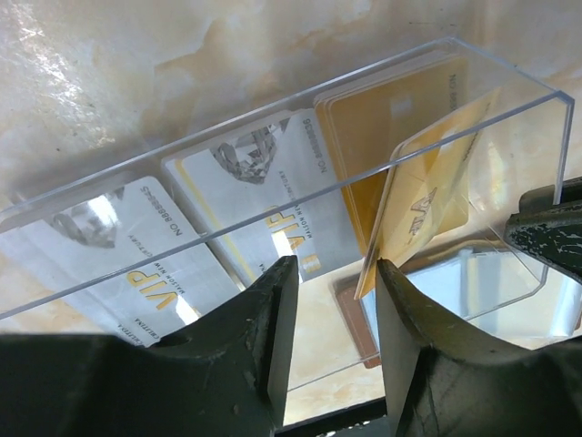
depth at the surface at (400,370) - 0.085 meters
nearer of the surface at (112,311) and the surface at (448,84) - the surface at (448,84)
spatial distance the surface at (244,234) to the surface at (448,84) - 0.105 meters
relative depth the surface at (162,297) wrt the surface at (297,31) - 0.047 meters
